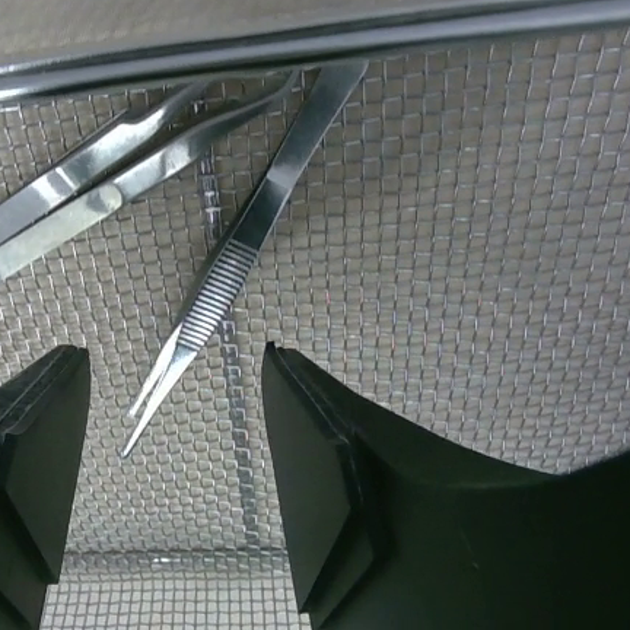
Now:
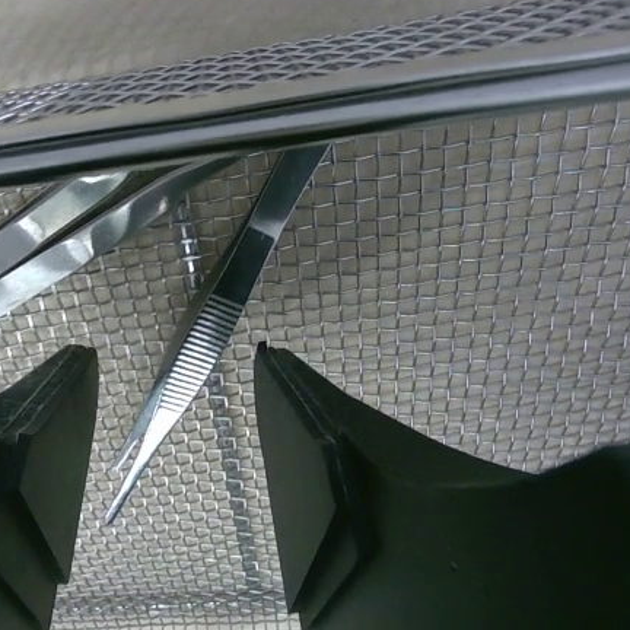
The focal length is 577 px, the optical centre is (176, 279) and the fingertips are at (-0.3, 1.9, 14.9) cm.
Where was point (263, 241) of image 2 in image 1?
[279, 192]
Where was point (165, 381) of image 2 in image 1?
[182, 327]
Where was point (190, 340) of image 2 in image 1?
[206, 287]
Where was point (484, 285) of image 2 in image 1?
[475, 243]
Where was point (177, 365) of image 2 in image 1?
[193, 310]
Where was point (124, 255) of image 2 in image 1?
[152, 205]
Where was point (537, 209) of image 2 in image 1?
[523, 173]
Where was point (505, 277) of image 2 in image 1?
[494, 237]
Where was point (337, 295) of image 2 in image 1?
[342, 248]
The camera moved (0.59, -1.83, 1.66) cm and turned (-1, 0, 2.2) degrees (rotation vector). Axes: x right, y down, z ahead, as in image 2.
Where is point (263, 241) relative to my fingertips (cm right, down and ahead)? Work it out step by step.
Same point in image 1: (279, 192)
Lens distortion: small
Corrected for the turn = (279, 192) rotated by (1, 0, -2.2) degrees = (276, 178)
Parallax in y = 178 − 241 = -63 px
Pixels from centre = 178 − 279 = -101 px
Depth = (focal length × move down − pixels from centre × move ahead) ÷ parallax = (577 × (-1.83) − (-101) × 1.66) ÷ (-63) = (-1055.91 − (-167.66)) ÷ (-63) = -888.25 ÷ (-63) = 14.1 cm
Right of the camera = (x − centre x) × depth ÷ focal length = (263 − 176) × 14.1 ÷ 577 = 2.1 cm
Down from the camera = (y − centre y) × depth ÷ focal length = (241 − 279) × 14.1 ÷ 577 = -0.9 cm
Offset = (right, down, depth) − fingertips = (2.1, -0.9, 14.1) − (-0.3, 1.9, 14.9) = (2.4, -2.8, -0.8) cm
Between the fingers? no
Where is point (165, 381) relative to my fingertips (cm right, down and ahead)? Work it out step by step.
Same point in image 1: (182, 327)
Lens distortion: small
Corrected for the turn = (182, 327) rotated by (1, 0, -2.2) degrees = (184, 317)
Parallax in y = 317 − 381 = -64 px
Pixels from centre = 317 − 279 = 38 px
Depth = (focal length × move down − pixels from centre × move ahead) ÷ parallax = (577 × (-1.83) − 38 × 1.66) ÷ (-64) = (-1055.91 − 63.08) ÷ (-64) = -1118.99 ÷ (-64) = 17.5 cm
Right of the camera = (x − centre x) × depth ÷ focal length = (165 − 176) × 17.5 ÷ 577 = -0.3 cm
Down from the camera = (y − centre y) × depth ÷ focal length = (381 − 279) × 17.5 ÷ 577 = 3.1 cm
Offset = (right, down, depth) − fingertips = (-0.3, 3.1, 17.5) − (-0.3, 1.9, 14.9) = (0.0, 1.2, 2.6) cm
Between the fingers? no
